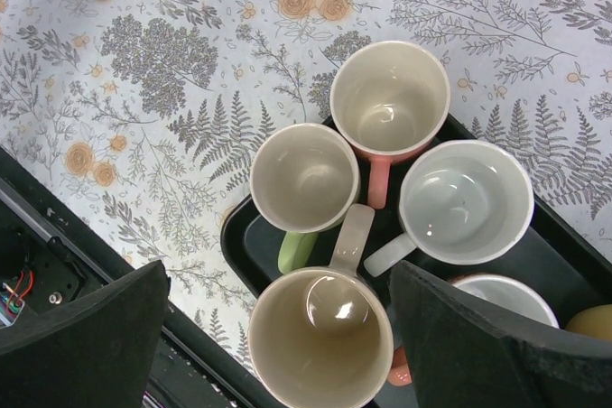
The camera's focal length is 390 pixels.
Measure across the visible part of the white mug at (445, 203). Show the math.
True span ~ 8.5 cm
Opposite edges: (438, 144), (452, 263)
Span in the image = sqrt((452 - 438)**2 + (263 - 144)**2) = 120 px
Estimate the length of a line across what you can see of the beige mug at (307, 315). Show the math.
True span ~ 8.5 cm
Opposite edges: (249, 325), (381, 304)
Span in the image = sqrt((381 - 249)**2 + (325 - 304)**2) = 134 px
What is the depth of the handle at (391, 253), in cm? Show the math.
True span ~ 4.0 cm
Opposite edges: (367, 271), (411, 239)
Span in the image = sqrt((411 - 367)**2 + (271 - 239)**2) = 54 px
Distance from the camera = focal length * true span / span in the image = 390 * 4.0 / 54 = 28.9 cm
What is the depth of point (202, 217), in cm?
41.7
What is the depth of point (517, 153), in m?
0.34
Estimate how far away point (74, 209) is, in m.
0.46
